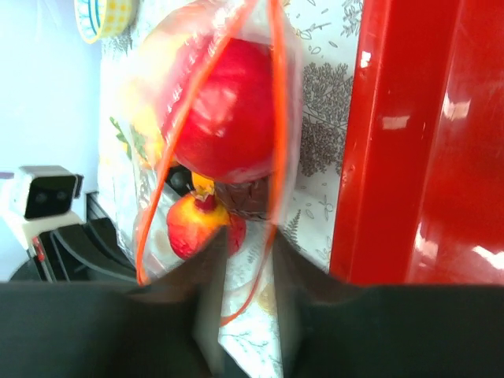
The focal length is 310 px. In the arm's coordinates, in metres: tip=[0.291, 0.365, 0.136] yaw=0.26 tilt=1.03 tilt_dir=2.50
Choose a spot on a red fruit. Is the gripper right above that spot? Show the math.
Red fruit: pixel (224, 145)
Where the gripper would land: (363, 203)
Error right in the image ≈ -0.013 m
Error up in the image ≈ 0.041 m
Image right, in the arm's axes = (cos(yaw), sin(yaw)) = (cos(0.26), sin(0.26)) = (0.966, 0.257)
Image up, in the arm's axes = (-sin(yaw), cos(yaw)) = (-0.257, 0.966)
Move = error right * image right + error up * image up = -0.013 * (0.966, 0.257) + 0.041 * (-0.257, 0.966) = (-0.023, 0.036) m
Target = tip + move = (0.291, 0.365) + (-0.023, 0.036) = (0.268, 0.401) m
Distance to move = sqrt((-0.023)^2 + 0.036^2) = 0.043 m
Lined up (within 0.02 m)? 0.043 >= 0.02, so no
